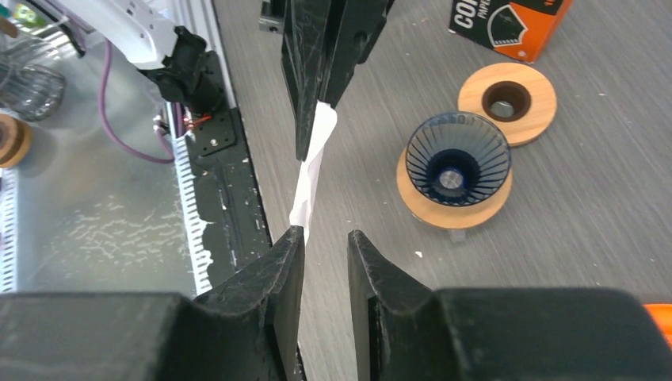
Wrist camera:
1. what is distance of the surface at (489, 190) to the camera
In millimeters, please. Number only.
315
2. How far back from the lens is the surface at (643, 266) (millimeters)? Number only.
390
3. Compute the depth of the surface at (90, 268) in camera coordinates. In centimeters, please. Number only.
56.3
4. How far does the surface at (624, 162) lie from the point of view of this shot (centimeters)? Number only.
42.2
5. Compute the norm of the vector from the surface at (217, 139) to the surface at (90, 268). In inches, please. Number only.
11.8
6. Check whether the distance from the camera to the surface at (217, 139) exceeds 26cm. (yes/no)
yes
